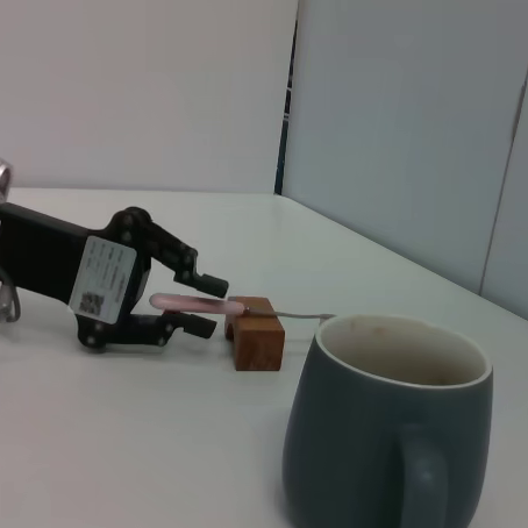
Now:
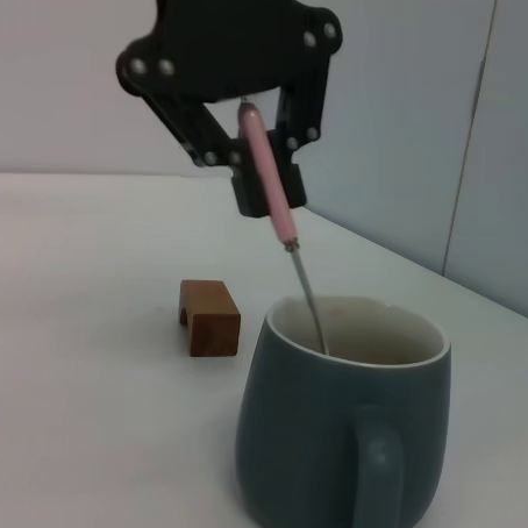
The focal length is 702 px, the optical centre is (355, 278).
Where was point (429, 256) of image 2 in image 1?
[466, 275]
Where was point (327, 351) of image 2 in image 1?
[373, 371]
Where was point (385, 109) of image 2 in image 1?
[425, 131]
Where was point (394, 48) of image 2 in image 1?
[435, 71]
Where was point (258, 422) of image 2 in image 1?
[306, 437]
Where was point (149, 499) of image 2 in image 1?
[201, 508]
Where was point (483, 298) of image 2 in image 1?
[520, 318]
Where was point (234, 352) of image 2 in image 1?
[277, 368]
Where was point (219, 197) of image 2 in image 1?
[260, 213]
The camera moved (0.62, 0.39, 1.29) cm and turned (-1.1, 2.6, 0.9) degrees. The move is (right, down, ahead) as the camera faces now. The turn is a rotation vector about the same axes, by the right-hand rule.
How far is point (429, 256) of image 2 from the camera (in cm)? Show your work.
Match in image 1: (466, 275)
Lens distortion: small
With the camera's turn undone = (466, 275) rotated by (1.1, -2.6, -0.9) degrees = (433, 260)
Parallax in x = 433 - 429 = 4 px, too small to triangulate
Depth by eye ≈ 70.1 cm
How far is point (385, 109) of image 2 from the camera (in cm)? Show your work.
Match in image 1: (425, 131)
Lens distortion: small
With the camera's turn undone = (425, 131) rotated by (1.1, -2.6, -0.9) degrees = (391, 117)
Parallax in y = 117 - 109 = 8 px, too small to triangulate
Depth by eye ≈ 72.8 cm
